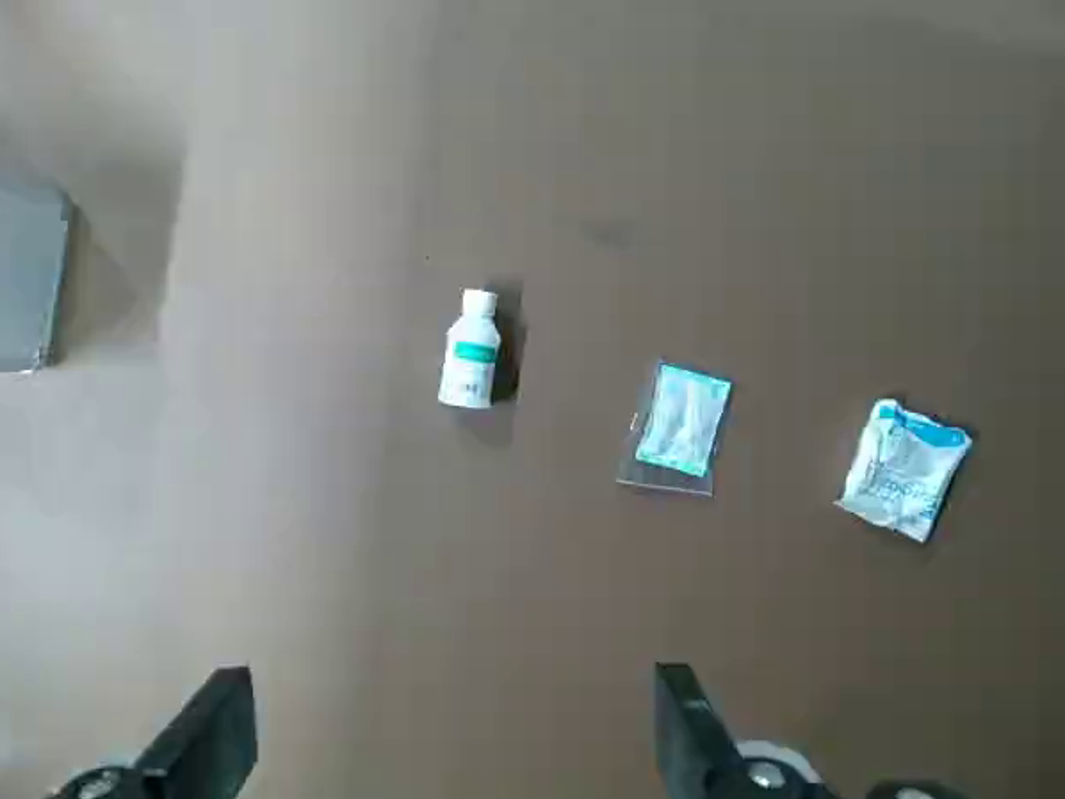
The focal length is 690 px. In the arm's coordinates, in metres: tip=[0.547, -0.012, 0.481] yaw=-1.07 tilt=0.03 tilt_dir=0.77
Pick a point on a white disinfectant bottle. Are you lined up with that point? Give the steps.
White disinfectant bottle: pixel (472, 337)
Going straight down, the gripper lands at: (493, 443)
Gap right in the image: about -0.017 m
Gap up in the image: about 0.095 m
Image right, in the arm's axes = (cos(yaw), sin(yaw)) = (cos(-1.07), sin(-1.07)) = (0.480, -0.877)
Image up, in the arm's axes = (-sin(yaw), cos(yaw)) = (0.877, 0.480)
Move = gap right * image right + gap up * image up = -0.017 * (0.480, -0.877) + 0.095 * (0.877, 0.480) = (0.075, 0.061) m
Goal = tip + move = (0.547, -0.012) + (0.075, 0.061) = (0.622, 0.049) m
Length of the move = sqrt(0.075^2 + 0.061^2) = 0.097 m
Lined up (within 0.02 m)? 0.097 >= 0.02, so no
